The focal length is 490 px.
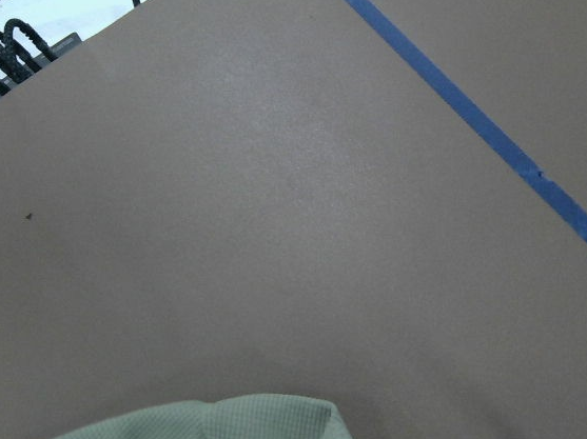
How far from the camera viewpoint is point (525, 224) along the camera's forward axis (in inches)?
8.88

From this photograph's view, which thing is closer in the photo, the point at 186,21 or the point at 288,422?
the point at 288,422

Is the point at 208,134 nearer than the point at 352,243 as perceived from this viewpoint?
No

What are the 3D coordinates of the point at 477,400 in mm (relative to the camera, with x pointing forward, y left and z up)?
(204, -78, -77)

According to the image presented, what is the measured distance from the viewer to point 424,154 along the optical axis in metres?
0.24

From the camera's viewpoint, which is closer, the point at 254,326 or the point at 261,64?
the point at 254,326

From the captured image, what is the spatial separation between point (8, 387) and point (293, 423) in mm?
141

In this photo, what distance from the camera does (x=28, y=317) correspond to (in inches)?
9.59

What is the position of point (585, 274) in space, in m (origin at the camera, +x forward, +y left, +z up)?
(0.215, -0.130, -0.024)

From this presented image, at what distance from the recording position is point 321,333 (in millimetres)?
222

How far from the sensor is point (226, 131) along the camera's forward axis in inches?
10.36

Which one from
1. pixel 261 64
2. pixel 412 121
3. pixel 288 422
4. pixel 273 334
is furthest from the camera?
pixel 261 64

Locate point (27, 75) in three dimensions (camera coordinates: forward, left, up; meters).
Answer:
(0.308, 0.166, 0.090)

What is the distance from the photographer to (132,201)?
25.7 centimetres

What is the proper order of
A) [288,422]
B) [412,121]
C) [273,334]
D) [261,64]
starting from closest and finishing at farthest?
[288,422] < [273,334] < [412,121] < [261,64]

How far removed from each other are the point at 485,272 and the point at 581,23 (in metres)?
0.15

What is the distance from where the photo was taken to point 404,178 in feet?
0.79

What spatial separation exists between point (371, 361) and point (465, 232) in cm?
7.5

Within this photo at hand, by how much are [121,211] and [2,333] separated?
3.28 inches

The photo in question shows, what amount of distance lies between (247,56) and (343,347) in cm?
16.8

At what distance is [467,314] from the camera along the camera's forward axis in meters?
0.22

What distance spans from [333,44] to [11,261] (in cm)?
20.7

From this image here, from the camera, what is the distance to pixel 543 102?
24.4cm
